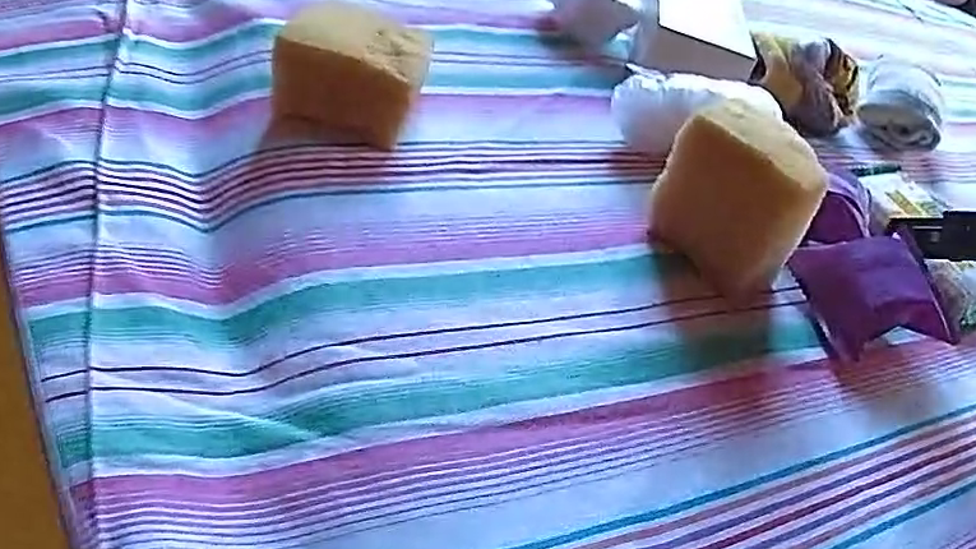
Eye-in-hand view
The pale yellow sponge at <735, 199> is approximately 0.057 m in width.
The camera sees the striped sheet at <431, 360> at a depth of 0.240 m.
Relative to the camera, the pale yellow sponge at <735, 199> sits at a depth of 0.274 m.
